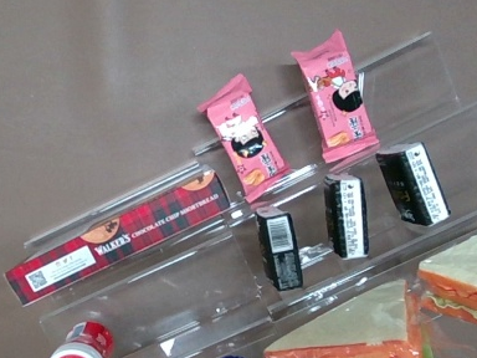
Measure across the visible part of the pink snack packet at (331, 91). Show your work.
Physical size ≈ 11.7 cm
Edge pixels: (317, 46), (352, 153)
Size in pixels = sqrt((352 - 317)^2 + (153 - 46)^2) = 113 px
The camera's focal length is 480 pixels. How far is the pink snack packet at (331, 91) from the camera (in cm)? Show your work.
Depth = focal length * physical size / size in pixels = 480 * 11.7 / 113 = 49.7 cm
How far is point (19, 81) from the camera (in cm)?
56.6
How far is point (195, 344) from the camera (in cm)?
59.5
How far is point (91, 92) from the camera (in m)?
0.565
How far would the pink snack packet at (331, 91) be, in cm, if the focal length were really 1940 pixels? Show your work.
Depth = focal length * physical size / size in pixels = 1940 * 11.7 / 113 = 200.9 cm
